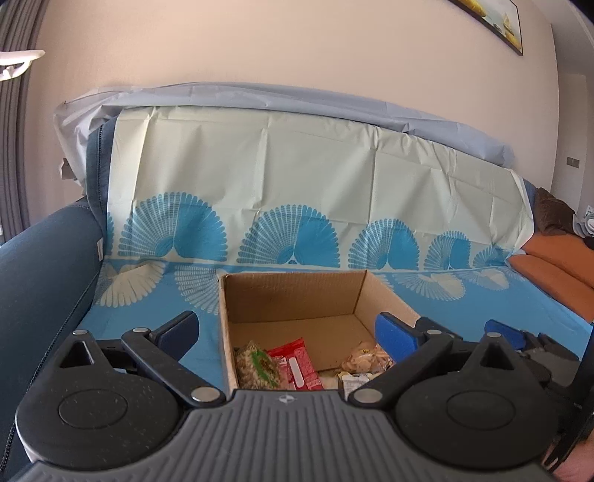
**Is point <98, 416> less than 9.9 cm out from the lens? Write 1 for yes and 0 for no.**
1

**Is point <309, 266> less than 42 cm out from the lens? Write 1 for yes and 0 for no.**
0

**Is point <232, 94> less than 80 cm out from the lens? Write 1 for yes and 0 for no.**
1

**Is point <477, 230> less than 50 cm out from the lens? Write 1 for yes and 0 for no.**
0

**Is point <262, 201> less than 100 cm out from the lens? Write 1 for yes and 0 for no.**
1

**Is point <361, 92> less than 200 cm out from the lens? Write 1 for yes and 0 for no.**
1

